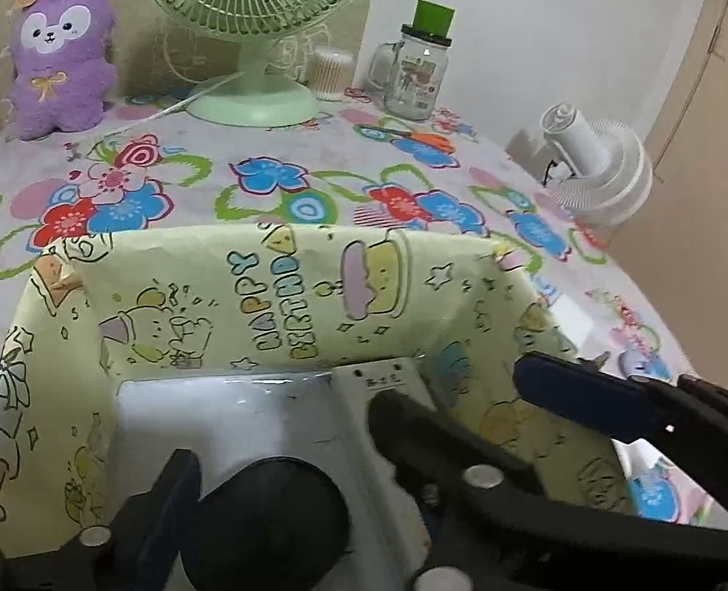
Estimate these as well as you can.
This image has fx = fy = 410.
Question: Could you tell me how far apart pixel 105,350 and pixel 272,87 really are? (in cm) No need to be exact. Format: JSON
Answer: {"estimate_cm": 45}

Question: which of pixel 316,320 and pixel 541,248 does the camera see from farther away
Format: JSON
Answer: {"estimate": "pixel 541,248"}

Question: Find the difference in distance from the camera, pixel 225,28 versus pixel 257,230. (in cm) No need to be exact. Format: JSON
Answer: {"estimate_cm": 18}

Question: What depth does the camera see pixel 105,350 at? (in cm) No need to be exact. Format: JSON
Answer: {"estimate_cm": 15}

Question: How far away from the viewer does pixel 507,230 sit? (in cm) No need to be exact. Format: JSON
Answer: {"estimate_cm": 40}

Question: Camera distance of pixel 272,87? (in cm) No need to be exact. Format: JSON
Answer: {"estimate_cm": 48}

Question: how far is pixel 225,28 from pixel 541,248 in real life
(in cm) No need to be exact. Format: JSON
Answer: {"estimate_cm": 38}

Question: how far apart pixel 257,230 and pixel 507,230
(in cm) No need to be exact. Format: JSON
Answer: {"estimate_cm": 32}

